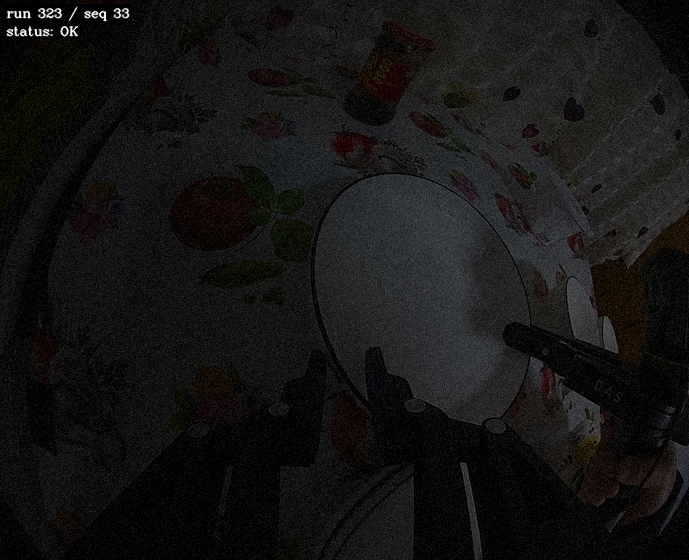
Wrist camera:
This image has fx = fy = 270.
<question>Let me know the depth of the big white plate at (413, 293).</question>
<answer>17.0 cm</answer>
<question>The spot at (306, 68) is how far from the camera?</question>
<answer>30.7 cm</answer>
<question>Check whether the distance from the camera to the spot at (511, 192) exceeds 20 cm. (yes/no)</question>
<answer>Yes</answer>
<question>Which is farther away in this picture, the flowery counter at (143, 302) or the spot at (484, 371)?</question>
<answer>The spot at (484, 371)</answer>
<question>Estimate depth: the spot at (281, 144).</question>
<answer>21.7 cm</answer>
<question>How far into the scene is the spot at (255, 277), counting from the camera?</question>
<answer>16.4 cm</answer>
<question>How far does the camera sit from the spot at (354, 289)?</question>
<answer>15.3 cm</answer>
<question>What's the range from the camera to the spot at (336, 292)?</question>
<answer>14.6 cm</answer>
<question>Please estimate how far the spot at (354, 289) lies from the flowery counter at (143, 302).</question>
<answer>13.3 cm</answer>
